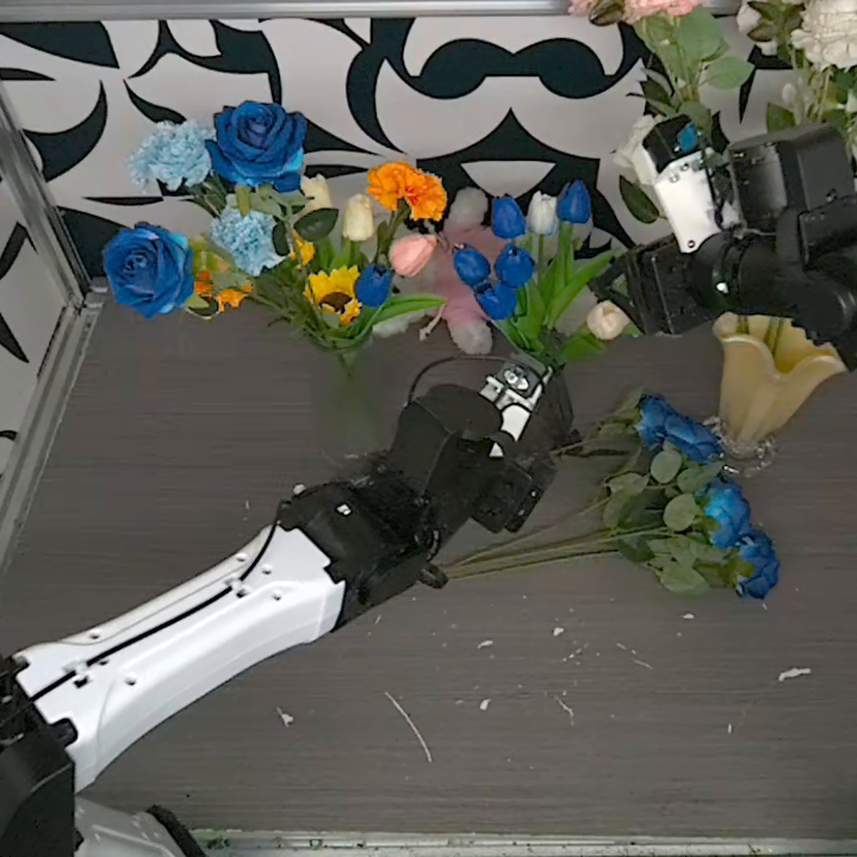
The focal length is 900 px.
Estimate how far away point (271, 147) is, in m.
0.633
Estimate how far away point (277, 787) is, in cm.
84.0
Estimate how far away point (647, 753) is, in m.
0.850
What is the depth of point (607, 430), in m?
1.042
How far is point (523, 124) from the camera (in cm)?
110.4
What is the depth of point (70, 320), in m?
1.251
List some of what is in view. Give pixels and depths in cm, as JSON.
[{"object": "blue rose low", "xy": [759, 575], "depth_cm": 91.1}, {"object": "blue rose", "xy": [658, 423], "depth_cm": 102.5}, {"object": "mixed sunflower bouquet", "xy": [230, 207], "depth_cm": 66.8}]
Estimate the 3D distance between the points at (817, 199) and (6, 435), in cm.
97.5
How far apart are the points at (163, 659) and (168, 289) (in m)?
0.246
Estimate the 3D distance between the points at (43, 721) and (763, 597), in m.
0.711
